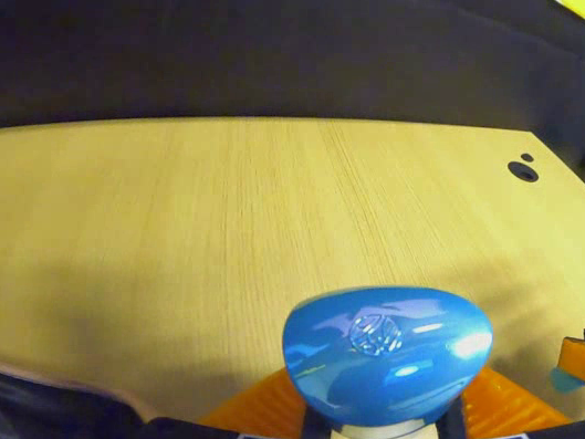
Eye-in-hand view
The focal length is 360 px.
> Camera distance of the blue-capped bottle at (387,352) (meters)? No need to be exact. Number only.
0.08
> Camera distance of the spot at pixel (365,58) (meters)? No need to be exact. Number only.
0.39
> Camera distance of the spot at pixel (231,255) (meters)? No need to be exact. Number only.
0.33
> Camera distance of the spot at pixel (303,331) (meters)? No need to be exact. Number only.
0.09
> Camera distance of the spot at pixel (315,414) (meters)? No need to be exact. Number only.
0.10
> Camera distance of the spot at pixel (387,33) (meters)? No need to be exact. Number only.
0.36
